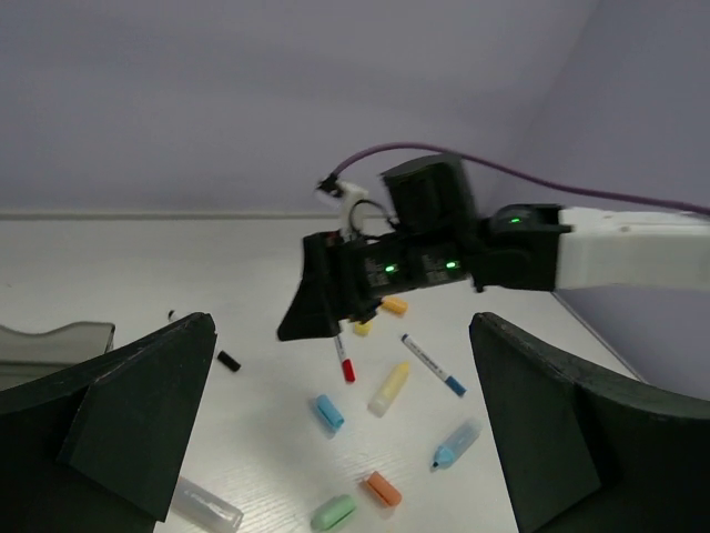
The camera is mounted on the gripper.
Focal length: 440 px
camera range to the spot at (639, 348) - 835 mm
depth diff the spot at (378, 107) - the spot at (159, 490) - 697 mm
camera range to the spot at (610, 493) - 69 mm
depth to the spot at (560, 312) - 875 mm
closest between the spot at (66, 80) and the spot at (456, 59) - the spot at (66, 80)
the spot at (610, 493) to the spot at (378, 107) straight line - 815 mm
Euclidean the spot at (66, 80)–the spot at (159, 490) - 655 mm
